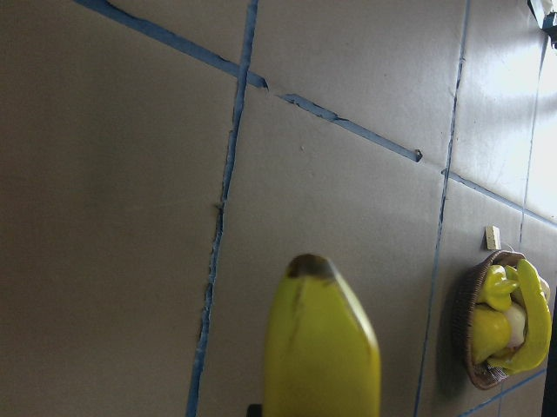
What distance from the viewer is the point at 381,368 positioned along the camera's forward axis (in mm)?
506

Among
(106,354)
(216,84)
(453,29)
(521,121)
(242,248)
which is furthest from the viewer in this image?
(521,121)

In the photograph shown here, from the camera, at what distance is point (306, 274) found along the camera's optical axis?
0.12 m

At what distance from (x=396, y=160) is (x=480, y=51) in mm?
311

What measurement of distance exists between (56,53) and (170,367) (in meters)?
0.22

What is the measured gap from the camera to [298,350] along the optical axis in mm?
117

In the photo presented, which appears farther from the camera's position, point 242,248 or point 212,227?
point 242,248

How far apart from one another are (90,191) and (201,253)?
9.4cm

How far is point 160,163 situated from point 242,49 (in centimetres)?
11.8

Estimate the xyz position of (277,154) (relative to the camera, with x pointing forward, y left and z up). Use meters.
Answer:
(0.359, 0.002, 0.050)

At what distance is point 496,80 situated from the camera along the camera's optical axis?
28.04 inches

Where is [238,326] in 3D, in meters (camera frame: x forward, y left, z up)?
(0.342, 0.034, -0.098)

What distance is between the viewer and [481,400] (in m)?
0.76

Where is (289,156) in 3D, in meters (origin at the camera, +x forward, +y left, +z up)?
(0.370, -0.010, 0.049)

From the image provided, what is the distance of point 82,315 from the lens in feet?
0.83

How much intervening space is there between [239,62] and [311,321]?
259 mm

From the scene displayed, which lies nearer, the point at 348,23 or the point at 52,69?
the point at 52,69

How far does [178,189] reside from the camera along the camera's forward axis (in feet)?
0.96

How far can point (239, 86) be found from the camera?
32.5 cm

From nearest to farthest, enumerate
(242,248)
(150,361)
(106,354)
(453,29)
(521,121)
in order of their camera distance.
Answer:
1. (106,354)
2. (150,361)
3. (242,248)
4. (453,29)
5. (521,121)

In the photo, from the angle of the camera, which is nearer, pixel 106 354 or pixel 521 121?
pixel 106 354

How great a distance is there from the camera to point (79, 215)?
24.8 cm

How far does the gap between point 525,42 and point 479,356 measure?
0.63 m
